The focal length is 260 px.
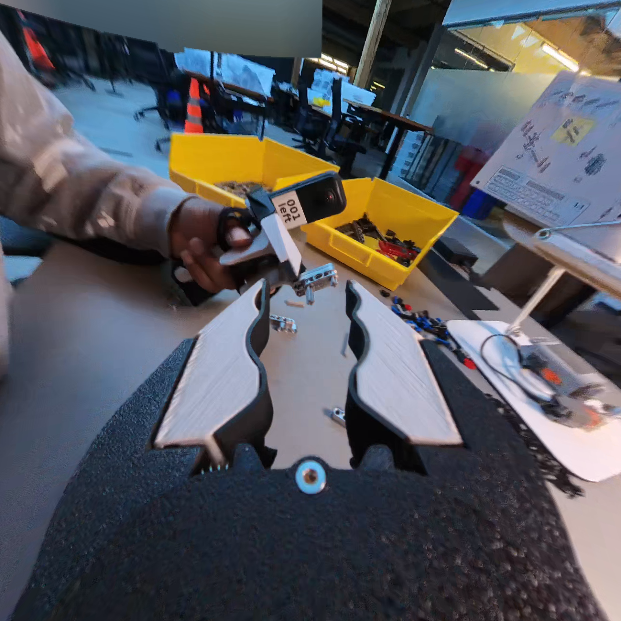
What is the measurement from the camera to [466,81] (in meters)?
4.283

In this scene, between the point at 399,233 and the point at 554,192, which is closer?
the point at 554,192

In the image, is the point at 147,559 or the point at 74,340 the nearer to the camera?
the point at 147,559

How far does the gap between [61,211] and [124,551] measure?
0.371 metres

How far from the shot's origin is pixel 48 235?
0.325m

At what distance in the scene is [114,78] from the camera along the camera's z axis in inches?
174.70

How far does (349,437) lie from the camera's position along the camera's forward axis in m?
0.217

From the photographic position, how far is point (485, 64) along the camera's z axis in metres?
4.209

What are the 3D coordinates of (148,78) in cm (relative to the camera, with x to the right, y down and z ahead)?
(-169.8, -243.8, 273.3)

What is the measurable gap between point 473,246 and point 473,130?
2.334 m

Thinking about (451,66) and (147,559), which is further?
(451,66)

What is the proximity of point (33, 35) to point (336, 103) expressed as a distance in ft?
13.226

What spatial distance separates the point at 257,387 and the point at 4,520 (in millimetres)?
181

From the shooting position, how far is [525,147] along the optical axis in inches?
11.96

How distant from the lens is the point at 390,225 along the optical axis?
64.7cm

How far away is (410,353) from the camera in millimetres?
88

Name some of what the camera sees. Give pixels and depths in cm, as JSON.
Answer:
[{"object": "table", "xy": [101, 336], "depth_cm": 23.3}, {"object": "flat base plate", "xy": [470, 332], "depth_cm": 39.9}, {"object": "small connector", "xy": [284, 324], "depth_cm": 29.8}]

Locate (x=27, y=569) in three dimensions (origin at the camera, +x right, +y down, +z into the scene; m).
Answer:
(-0.138, 0.127, 0.127)
